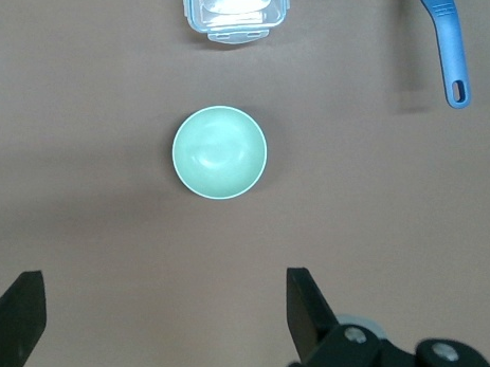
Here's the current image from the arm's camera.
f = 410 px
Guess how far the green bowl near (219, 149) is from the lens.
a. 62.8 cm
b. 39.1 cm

a.

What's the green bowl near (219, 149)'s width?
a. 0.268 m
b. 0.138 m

b.

